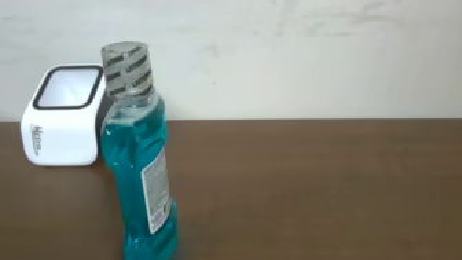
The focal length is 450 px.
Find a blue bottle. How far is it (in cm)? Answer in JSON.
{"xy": [136, 131], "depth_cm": 29.7}
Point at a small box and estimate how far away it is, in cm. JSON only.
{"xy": [62, 118], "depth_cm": 50.7}
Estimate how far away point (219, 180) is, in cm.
48.8
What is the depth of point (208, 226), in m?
0.415
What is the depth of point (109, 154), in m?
0.307
